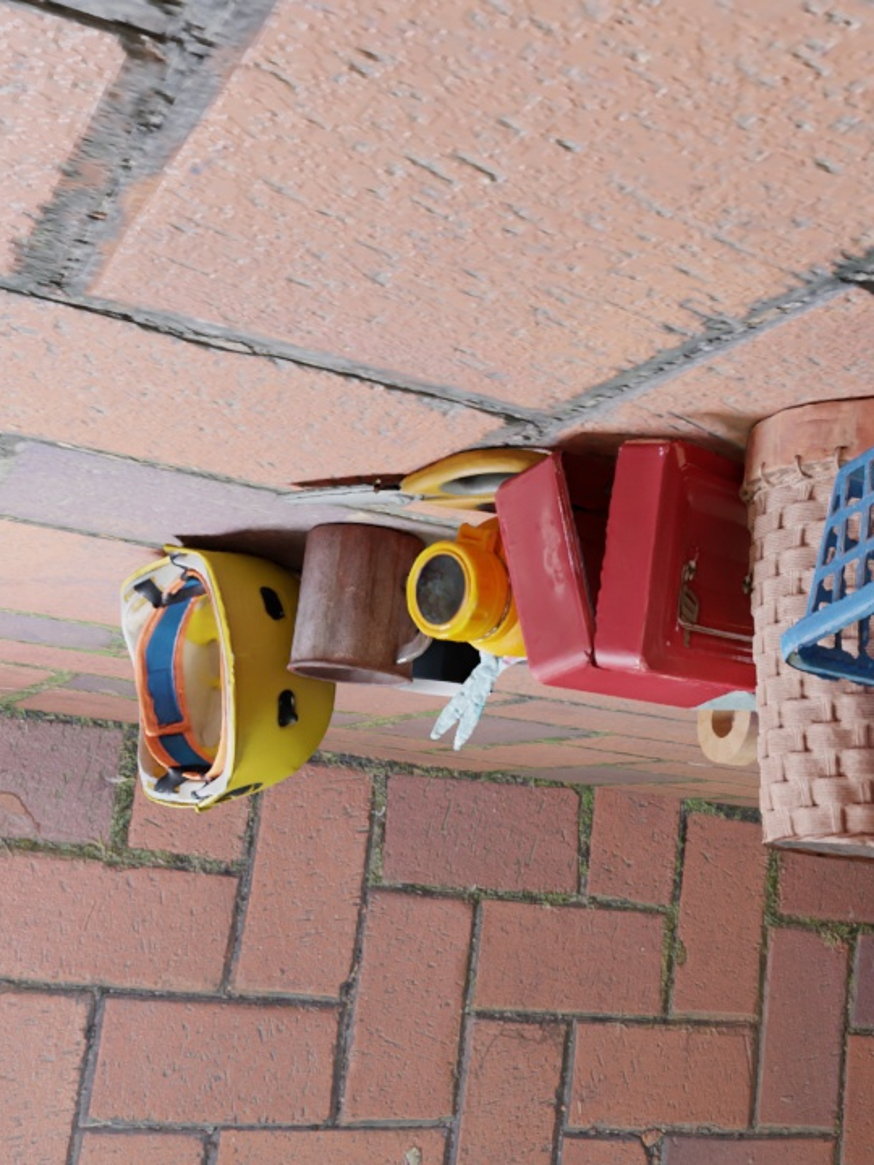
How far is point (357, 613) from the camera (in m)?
1.02
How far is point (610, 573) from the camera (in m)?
0.77
